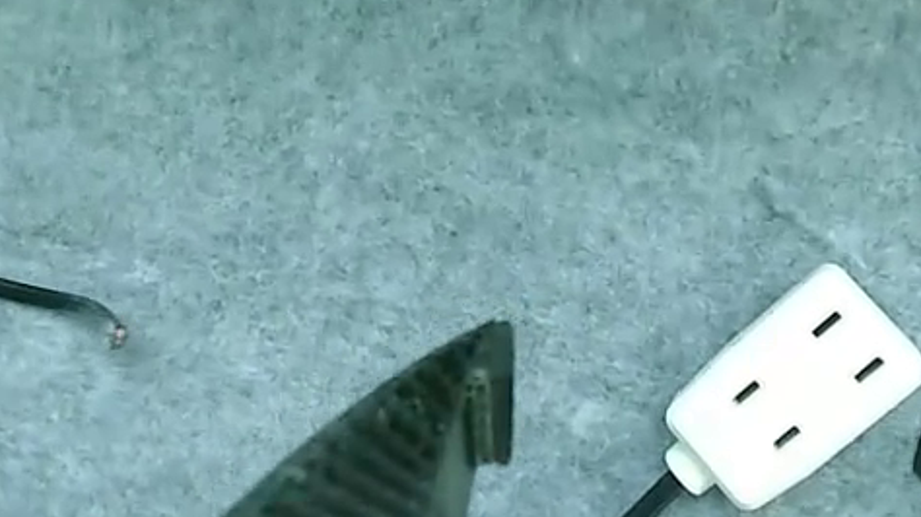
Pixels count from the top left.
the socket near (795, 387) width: 0.031 m.
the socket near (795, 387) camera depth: 0.183 m.
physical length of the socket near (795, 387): 0.059 m.
